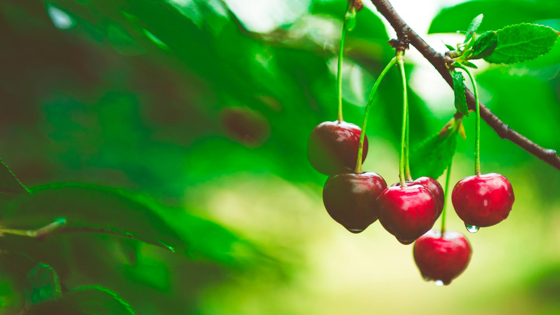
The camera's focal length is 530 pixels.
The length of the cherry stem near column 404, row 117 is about 4.8 cm.
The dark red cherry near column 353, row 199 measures 2.2 cm across.
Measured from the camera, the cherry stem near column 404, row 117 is 18.9 cm away.
